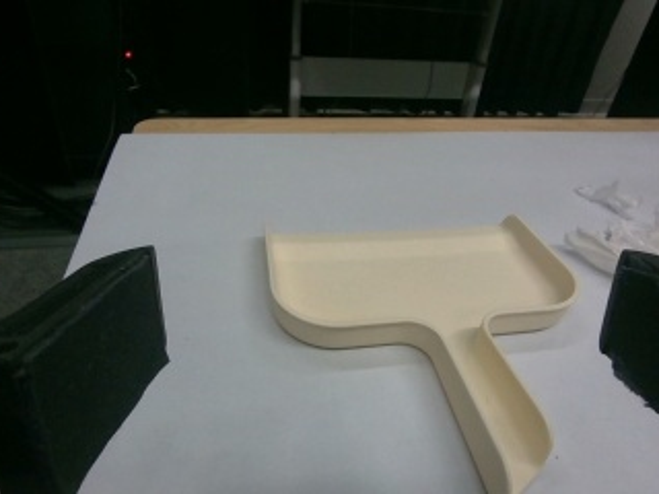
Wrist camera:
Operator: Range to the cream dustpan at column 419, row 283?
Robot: 265 millimeters from the camera.
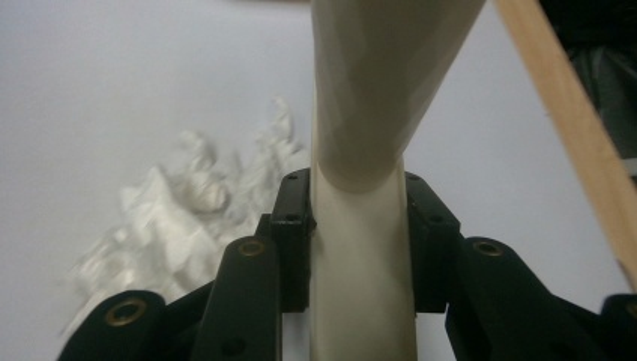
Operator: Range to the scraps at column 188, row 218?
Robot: 152 millimeters from the camera.
